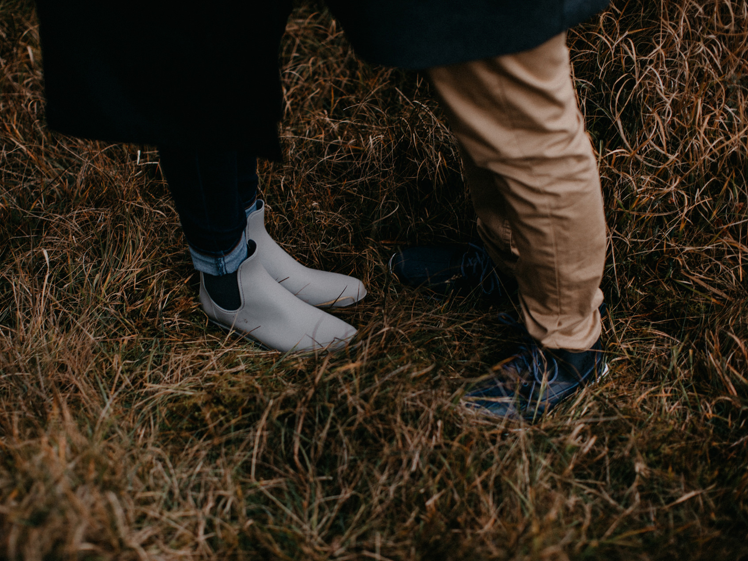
What's the real length of the cream chelsea boot @ (x=275, y=312), longest dimension?
[A] 28.2 cm
[B] 45.4 cm
=> A
For a two-finger grasp, how wide is the navy blue sneaker @ (x=535, y=381)?
[A] 18.7 cm
[B] 30.8 cm
[C] 11.4 cm
=> C
Does a 4.3 cm opening suffice to grasp the cream chelsea boot @ (x=275, y=312) across its width?
[A] No
[B] Yes
=> A
Tell me how far into the scene the tan khaki chino pants sits, measured from the camera.
[A] 34.0 cm
[B] 74.3 cm
=> B
